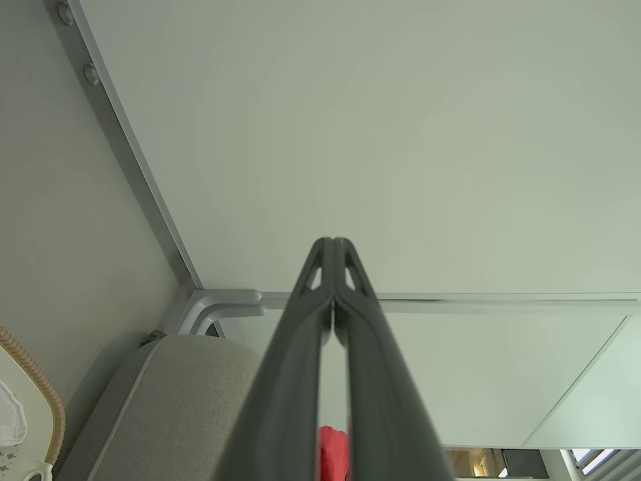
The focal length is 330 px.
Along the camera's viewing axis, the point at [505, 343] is 35.1 inches out.
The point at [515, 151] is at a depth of 22.1 inches.
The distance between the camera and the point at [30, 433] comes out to 15.1 inches.
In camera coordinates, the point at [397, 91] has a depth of 20.7 inches.
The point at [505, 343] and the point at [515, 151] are 22.6 inches apart.
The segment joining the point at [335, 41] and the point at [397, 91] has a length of 5.0 inches.
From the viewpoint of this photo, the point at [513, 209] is 25.0 inches away.
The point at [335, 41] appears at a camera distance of 19.2 inches.
